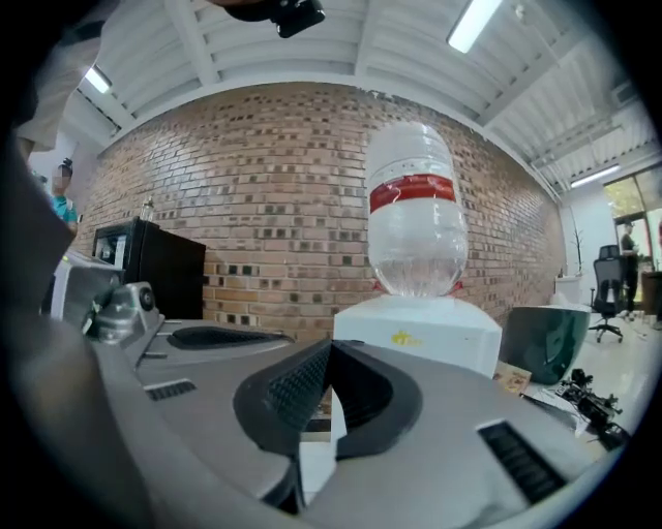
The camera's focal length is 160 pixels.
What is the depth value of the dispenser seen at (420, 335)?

about 20.9 cm

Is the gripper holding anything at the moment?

Nothing that I can see.

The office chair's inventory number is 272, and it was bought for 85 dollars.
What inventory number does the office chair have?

The office chair's inventory number is 272.

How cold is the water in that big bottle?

I can't tell the water's temperature from a photo.

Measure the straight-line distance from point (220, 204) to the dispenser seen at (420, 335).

about 95.1 cm

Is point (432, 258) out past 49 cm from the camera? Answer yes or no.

no

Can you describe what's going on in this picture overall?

A fisheye view from a gripper looks across an indoor space with a curved-looking brick wall and a white ceiling with bright strip lights. A big clear water bottle with a red band sits upside down on a white base, with a black box-shaped appliance to the left and a dark green container to the right. People can be seen in the background on both sides, and there is an office chair on the right.

